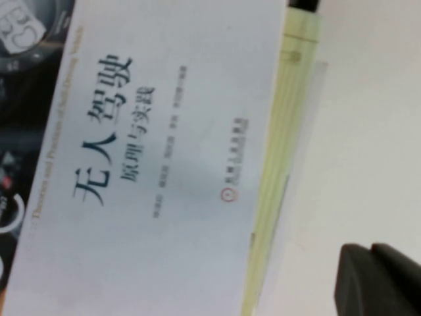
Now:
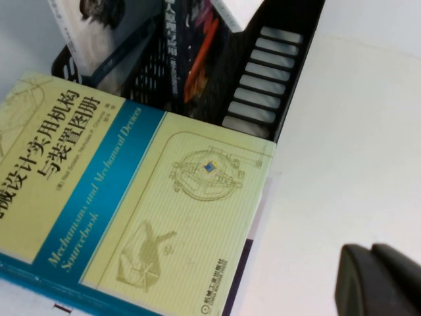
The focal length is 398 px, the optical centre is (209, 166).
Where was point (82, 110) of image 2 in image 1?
out of view
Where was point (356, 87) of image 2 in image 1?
out of view
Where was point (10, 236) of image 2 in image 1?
out of view
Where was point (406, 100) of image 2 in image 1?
out of view
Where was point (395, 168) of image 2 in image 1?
out of view
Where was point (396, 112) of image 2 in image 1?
out of view
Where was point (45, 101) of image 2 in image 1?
out of view
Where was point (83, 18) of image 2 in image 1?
out of view
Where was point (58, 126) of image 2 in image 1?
out of view
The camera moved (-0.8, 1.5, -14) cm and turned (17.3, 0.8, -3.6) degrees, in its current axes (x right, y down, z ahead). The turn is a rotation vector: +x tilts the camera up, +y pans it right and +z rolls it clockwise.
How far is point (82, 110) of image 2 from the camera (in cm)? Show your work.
Same point in image 1: out of view, so can't triangulate
Depth by eye ≈ 39.2 cm
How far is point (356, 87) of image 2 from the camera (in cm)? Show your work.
Same point in image 1: out of view, so can't triangulate
Depth by eye ≈ 53.0 cm
